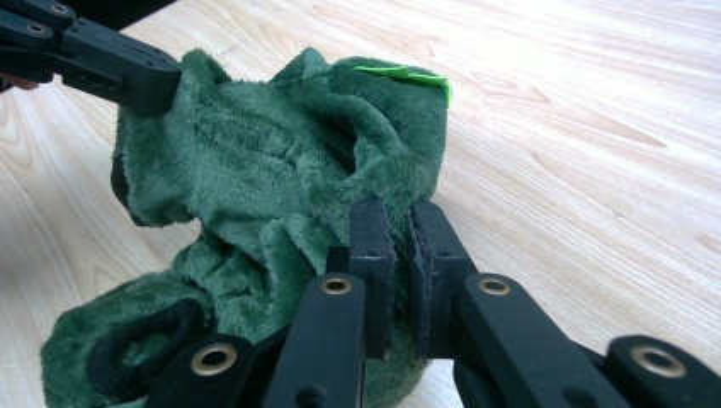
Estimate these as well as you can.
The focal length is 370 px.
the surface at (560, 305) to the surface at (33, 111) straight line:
45 centimeters
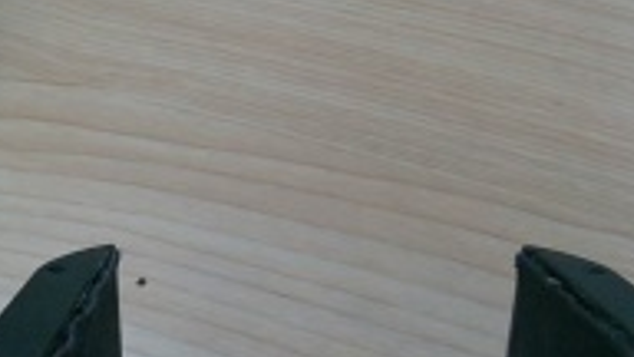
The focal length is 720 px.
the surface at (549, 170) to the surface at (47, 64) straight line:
13 centimeters
